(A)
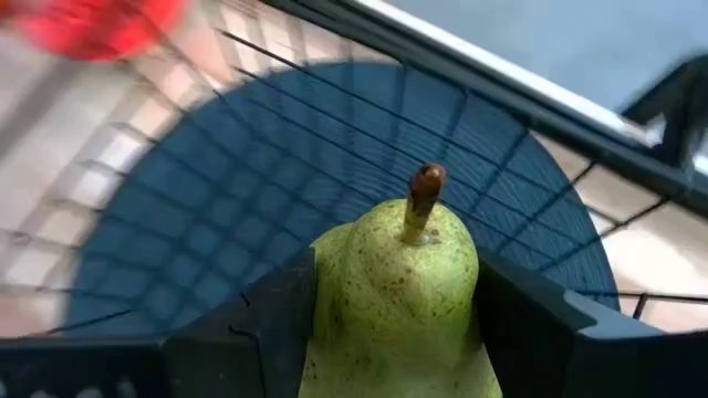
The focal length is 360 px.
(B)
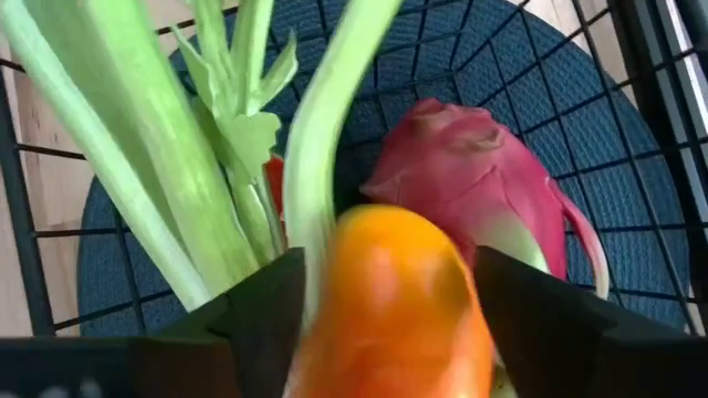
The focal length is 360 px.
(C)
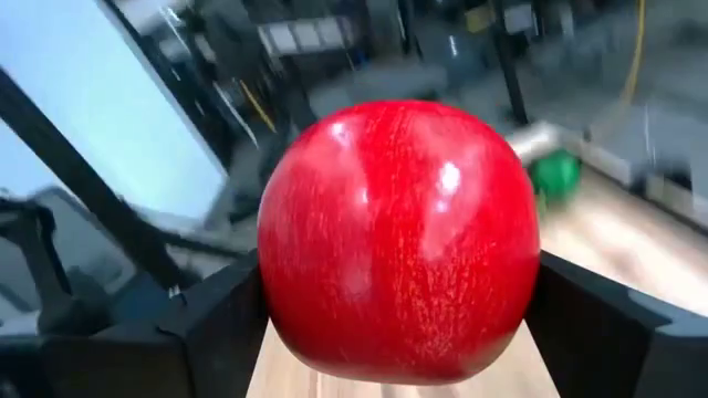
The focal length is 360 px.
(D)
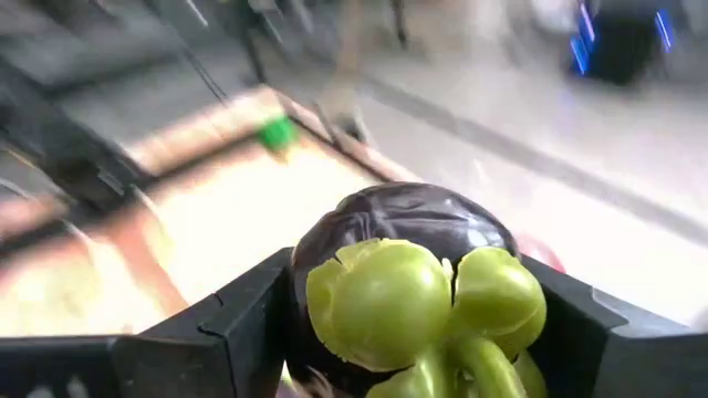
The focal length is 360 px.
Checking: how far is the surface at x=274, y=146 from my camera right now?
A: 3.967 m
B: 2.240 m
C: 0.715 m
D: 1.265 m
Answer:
C
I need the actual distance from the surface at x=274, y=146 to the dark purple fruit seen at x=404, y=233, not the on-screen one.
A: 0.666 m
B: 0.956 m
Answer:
A
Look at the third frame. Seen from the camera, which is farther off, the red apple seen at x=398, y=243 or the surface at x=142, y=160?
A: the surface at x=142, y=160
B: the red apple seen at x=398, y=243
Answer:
A
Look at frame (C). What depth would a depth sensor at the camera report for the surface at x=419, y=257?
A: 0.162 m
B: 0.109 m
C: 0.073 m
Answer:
C
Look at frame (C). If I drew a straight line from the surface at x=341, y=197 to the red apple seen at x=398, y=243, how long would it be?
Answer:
0.016 m
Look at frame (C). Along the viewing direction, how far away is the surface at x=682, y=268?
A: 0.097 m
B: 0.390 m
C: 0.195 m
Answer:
B
